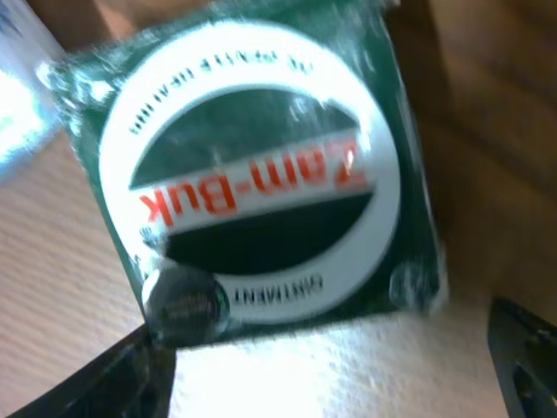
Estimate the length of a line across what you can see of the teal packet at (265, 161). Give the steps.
Real span ≈ 5.7 cm
Edge pixels: (93, 191), (416, 136)
Apparent span = √((416 - 93)² + (191 - 136)²) = 328 px
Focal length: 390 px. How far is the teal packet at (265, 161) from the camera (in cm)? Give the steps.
Depth = focal length · real span / apparent span = 390 · 5.7 / 328 = 6.8 cm
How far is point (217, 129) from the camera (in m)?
0.065
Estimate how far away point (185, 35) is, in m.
0.062
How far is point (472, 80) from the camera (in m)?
0.083
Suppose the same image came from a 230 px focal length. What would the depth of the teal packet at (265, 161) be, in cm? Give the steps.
Depth = focal length · real span / apparent span = 230 · 5.7 / 328 = 4.0 cm
